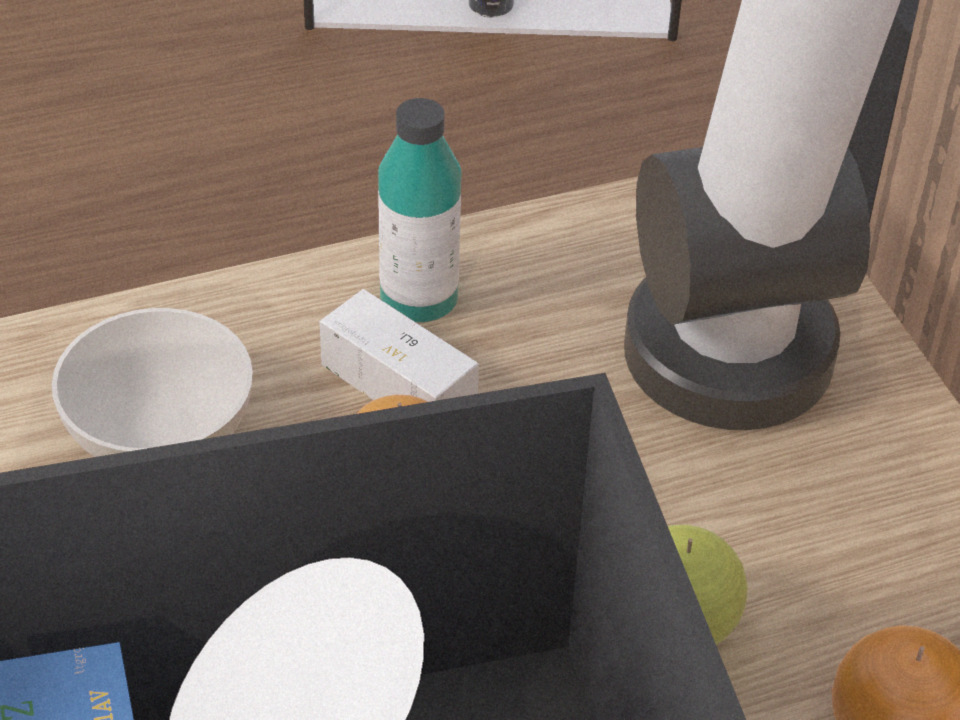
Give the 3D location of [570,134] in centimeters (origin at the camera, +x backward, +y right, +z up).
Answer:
(-260.0, 11.8, 29.5)

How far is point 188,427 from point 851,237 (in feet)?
1.395

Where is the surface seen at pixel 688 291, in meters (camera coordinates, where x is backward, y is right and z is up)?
(-1.181, 0.124, 0.041)

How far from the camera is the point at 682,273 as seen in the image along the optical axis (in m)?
1.186

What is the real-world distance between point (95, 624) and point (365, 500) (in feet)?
0.507

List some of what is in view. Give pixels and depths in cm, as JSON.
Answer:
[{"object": "bottle", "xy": [419, 215], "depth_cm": 125.6}]

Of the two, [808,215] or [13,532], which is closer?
[13,532]

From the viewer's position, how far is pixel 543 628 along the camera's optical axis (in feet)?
3.678

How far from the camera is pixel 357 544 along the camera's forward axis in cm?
102.6

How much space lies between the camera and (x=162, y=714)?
109.0 cm

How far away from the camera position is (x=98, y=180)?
8.240 feet

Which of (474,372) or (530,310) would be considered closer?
(474,372)

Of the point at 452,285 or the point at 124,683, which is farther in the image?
the point at 452,285

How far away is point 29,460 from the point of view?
123.1cm

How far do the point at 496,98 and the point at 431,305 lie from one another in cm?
137.0

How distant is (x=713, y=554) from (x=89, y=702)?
36.1cm

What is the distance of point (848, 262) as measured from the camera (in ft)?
3.925

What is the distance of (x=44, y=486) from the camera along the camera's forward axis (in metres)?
0.938
